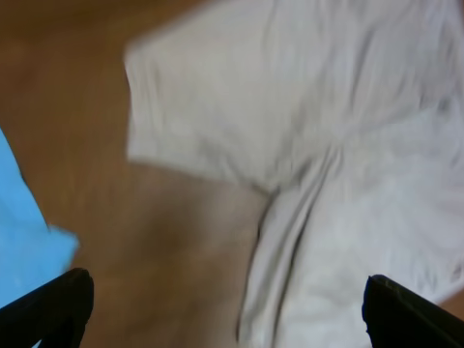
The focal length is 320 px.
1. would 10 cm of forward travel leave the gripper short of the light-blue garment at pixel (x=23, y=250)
Yes.
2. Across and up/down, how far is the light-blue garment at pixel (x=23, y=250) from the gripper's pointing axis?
Left by 27.4 cm, down by 20.0 cm.
